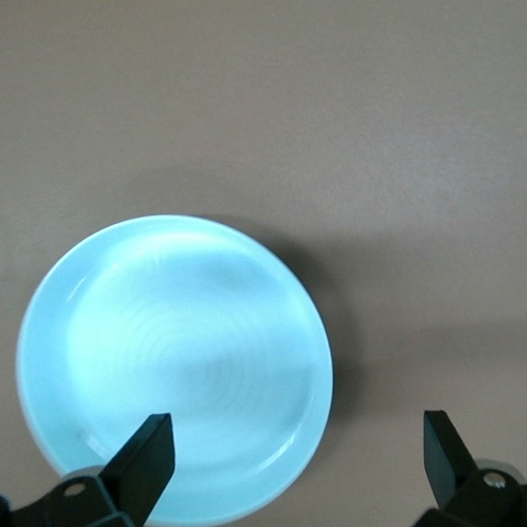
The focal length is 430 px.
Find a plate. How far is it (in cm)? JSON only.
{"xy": [166, 313], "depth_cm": 25.5}
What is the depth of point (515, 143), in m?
0.237
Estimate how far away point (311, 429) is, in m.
0.248
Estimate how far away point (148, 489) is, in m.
0.128
